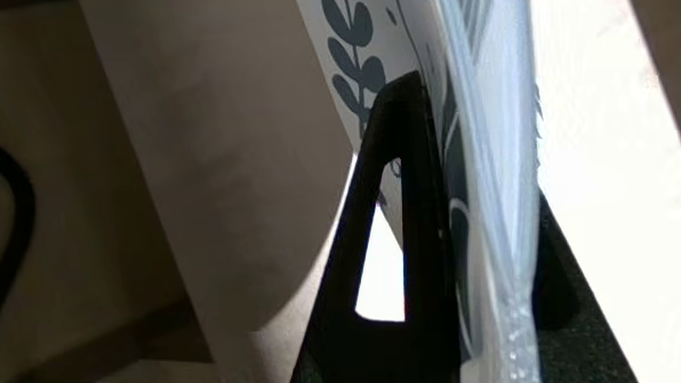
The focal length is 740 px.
range to the surface at (50, 342) ... 89 centimetres
the surface at (205, 109) observed depth ... 22 centimetres
the surface at (154, 351) distance to camera ... 96 centimetres
larger camera distance the surface at (200, 38) or the surface at (63, 351) ... The surface at (63, 351)
viewer distance to the surface at (81, 116) ... 96 centimetres
camera depth of the surface at (39, 208) ... 91 centimetres
